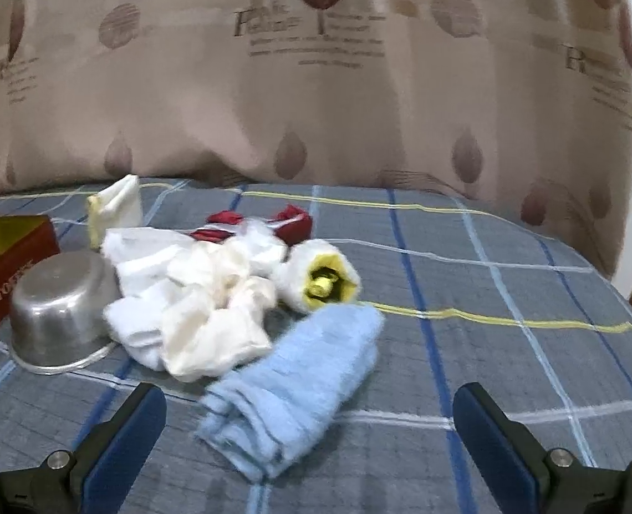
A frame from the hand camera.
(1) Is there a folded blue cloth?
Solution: Yes, there is.
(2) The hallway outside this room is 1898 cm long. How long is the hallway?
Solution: 1898 cm
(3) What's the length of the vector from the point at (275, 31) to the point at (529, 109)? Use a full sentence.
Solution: The actual distance between the point at (275, 31) and the point at (529, 109) is close to 393 millimeters.
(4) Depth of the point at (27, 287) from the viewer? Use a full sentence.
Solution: The point at (27, 287) appears at a camera distance of 190 millimeters.
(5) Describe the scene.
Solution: A pile of white and cream cloths lies on a blue-grey checked cover, with a folded light blue towel in front and an upside-down metal bowl to the left. Some red fabric and a white roll with a yellow inside are near the pile, and part of a red and yellow box shows at the left edge. A beige patterned curtain hangs behind, and two dark gripper fingers reach in from the bottom.
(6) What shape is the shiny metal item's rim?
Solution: Round
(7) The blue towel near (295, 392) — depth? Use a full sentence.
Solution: The blue towel near (295, 392) lies at roughly 142 millimeters from the camera.
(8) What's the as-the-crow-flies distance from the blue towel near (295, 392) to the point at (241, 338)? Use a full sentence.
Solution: Going straight from the blue towel near (295, 392) to the point at (241, 338) covers 48 millimeters.
